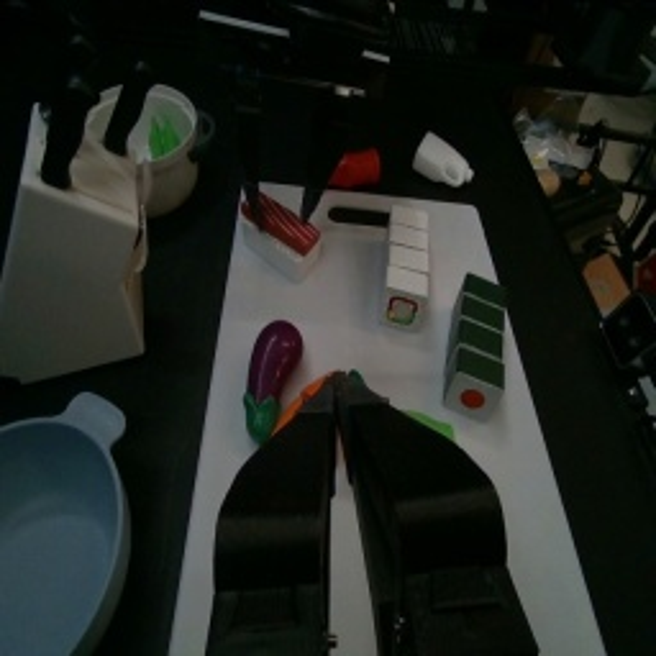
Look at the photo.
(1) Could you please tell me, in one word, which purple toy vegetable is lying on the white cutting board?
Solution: Eggplant
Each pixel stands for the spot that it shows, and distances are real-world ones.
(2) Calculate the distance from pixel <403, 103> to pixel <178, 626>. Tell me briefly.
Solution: Estimated: 0.575 m.
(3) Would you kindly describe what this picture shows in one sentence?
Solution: A black gripper reaches over a white cutting board holding toy sushi and vegetables, with a knife block, a pot and a blue-grey pan on the dark surface to the left.
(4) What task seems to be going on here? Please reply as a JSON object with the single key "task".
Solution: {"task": "handling toy food on a cutting board with grippers"}
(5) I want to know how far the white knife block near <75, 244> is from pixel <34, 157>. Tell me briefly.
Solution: It's about 0.041 m.
